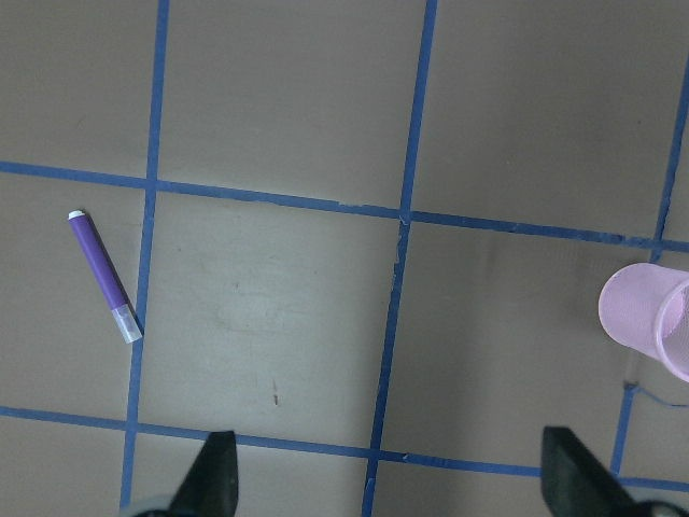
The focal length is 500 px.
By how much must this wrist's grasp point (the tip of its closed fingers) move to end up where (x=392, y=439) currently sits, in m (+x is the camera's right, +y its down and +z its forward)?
(0.032, 0.121, 0.336)

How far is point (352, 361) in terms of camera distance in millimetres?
488

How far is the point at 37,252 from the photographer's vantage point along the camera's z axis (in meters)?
0.48

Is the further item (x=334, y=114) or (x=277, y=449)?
(x=277, y=449)

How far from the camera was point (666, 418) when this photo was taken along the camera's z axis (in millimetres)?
492

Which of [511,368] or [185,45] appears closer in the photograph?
[185,45]

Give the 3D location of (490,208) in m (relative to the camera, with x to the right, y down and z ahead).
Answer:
(0.135, -0.049, 0.471)

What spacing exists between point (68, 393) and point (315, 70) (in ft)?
1.29

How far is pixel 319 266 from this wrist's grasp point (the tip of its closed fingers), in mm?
324

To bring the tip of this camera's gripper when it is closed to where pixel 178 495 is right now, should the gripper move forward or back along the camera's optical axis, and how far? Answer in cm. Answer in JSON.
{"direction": "back", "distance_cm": 4.8}

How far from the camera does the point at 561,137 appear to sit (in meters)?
0.46

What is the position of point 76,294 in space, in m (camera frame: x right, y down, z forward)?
(-0.261, 0.033, 0.482)

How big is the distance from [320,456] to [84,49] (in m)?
0.45

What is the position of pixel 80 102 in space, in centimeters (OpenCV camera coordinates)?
(-24.8, -14.7, 46.3)

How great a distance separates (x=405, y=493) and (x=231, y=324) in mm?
243

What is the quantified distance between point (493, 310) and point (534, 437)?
0.445ft

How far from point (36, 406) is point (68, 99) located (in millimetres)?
300

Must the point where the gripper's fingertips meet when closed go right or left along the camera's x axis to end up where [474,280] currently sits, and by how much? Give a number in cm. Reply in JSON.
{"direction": "right", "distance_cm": 10.9}

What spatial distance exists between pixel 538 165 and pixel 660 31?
16.2cm

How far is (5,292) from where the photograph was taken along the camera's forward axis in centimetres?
48.2

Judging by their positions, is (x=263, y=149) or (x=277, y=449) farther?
(x=277, y=449)

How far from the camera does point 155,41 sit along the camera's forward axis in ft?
1.50

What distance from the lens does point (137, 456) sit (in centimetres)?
49.9

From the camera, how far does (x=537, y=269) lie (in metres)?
0.48

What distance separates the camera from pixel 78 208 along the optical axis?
18.63 inches
